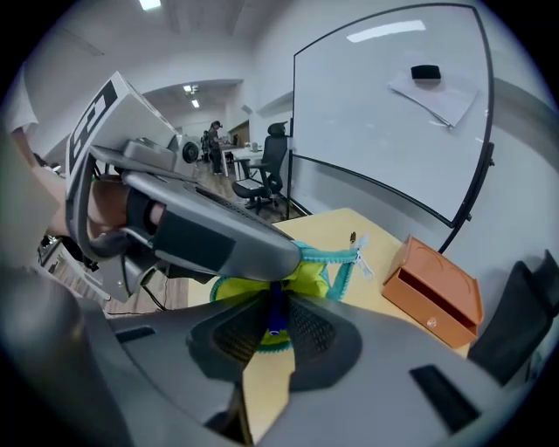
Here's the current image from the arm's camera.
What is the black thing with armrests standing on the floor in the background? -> An office chair
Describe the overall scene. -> A gripper is working over a light wooden table that holds a yellow-green pouch with teal edging and an orange-brown box. A large whiteboard stands behind the table, and another gripper-like device is on the left. The room looks like an office or workshop with white walls, and a person is standing in the distance.
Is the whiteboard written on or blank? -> The whiteboard looks blank, with no writing on it.
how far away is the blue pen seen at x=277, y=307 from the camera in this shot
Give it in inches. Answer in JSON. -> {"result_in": 3.3}
